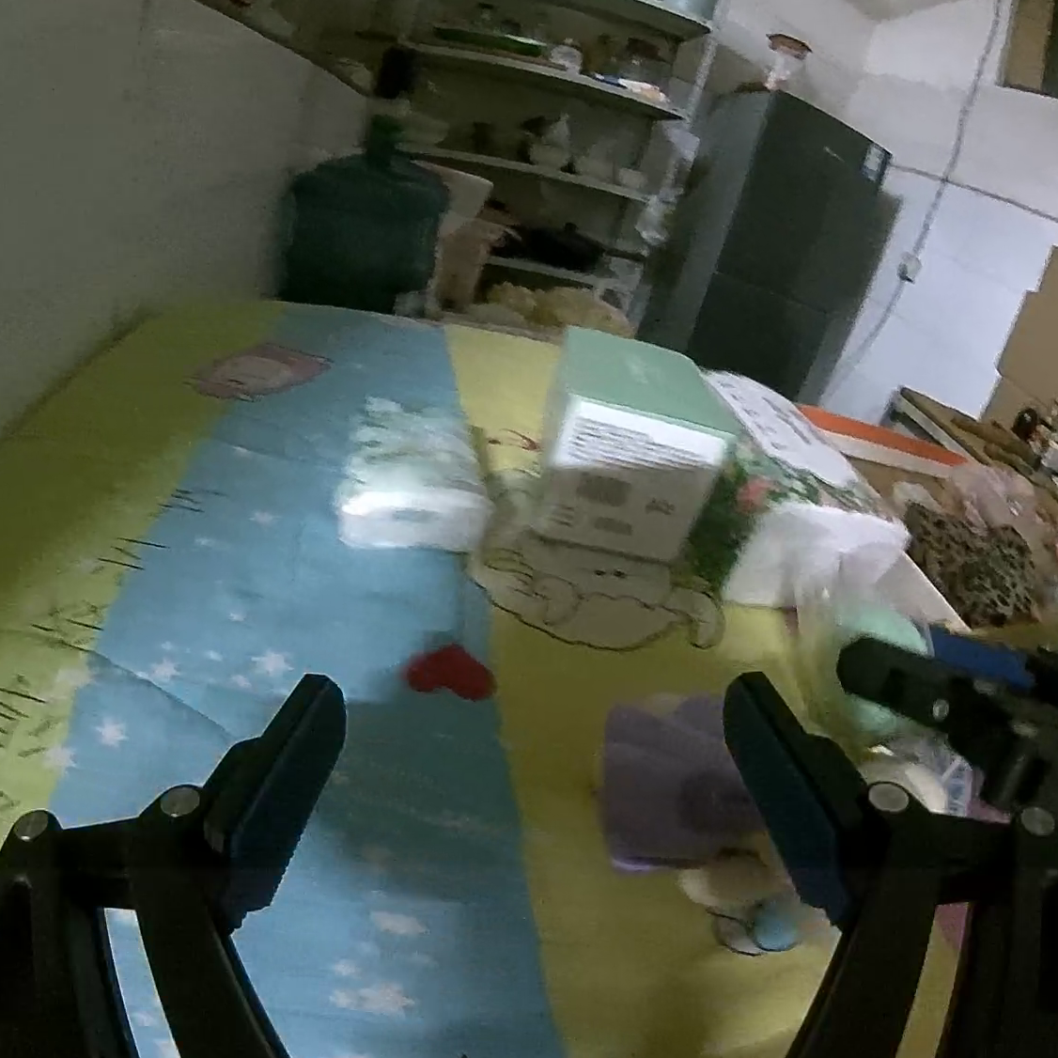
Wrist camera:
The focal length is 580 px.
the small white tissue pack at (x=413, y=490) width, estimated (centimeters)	5
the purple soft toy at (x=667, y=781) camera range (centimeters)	13
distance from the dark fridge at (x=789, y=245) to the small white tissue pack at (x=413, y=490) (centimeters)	203
